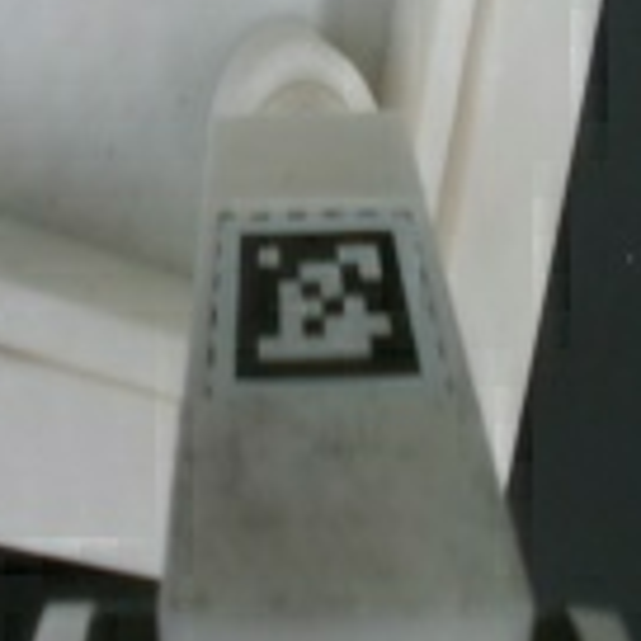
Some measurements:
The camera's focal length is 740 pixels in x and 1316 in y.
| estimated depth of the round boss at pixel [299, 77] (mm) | 132 |
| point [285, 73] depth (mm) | 131 |
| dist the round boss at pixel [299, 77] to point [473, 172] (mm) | 35 |
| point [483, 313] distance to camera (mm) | 147 |
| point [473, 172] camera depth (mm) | 142 |
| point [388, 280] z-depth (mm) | 87 |
